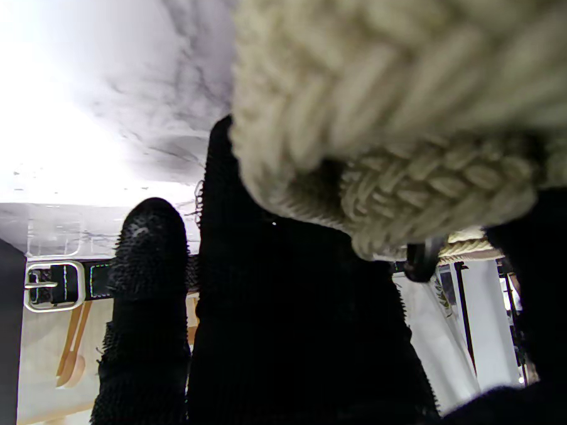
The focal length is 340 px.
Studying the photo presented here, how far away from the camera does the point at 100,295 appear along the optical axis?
0.31 meters

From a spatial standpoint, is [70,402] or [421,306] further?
[421,306]

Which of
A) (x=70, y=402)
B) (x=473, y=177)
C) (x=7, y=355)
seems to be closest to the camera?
(x=473, y=177)

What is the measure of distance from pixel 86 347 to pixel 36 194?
513mm

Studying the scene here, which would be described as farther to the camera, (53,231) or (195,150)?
(53,231)

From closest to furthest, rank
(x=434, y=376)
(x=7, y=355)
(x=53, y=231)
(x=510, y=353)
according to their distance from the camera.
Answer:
(x=53, y=231)
(x=7, y=355)
(x=434, y=376)
(x=510, y=353)

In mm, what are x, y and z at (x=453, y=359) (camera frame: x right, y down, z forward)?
(609, 526, 1186)

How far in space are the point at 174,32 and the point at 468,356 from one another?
58.41 inches

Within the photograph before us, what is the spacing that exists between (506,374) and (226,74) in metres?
2.26

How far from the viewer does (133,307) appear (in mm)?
110

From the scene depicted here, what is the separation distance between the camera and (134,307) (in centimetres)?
11.0

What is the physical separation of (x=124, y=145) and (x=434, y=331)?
51.70 inches

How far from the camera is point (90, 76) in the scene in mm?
70

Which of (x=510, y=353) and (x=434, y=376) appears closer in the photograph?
(x=434, y=376)

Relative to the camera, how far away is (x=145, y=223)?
0.11 m

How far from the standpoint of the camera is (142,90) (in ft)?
0.25

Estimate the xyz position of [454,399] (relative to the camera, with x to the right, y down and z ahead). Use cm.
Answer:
(58.5, 63.9, 113.0)

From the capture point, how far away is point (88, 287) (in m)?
0.30

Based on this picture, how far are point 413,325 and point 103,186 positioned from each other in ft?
3.99

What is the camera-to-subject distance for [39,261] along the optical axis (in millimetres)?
285

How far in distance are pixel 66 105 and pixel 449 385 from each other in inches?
54.15

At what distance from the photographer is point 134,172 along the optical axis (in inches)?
4.78

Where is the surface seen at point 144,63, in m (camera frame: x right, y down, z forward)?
(-0.026, -0.029, 0.067)
